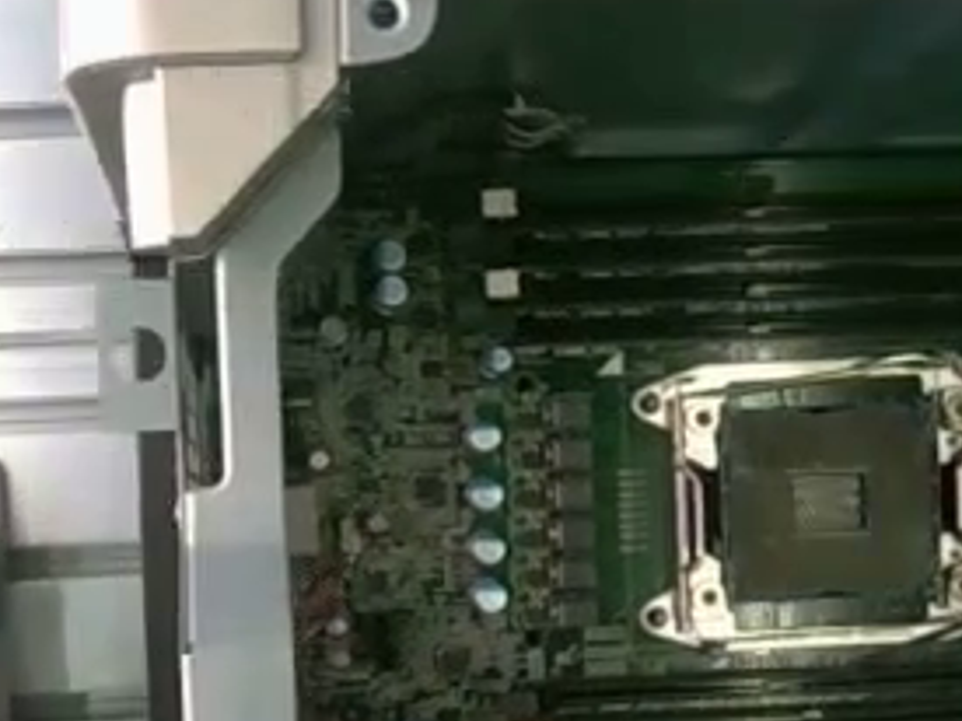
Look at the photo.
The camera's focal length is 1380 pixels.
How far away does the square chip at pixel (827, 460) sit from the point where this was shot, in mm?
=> 361
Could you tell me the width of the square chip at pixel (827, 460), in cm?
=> 5.8
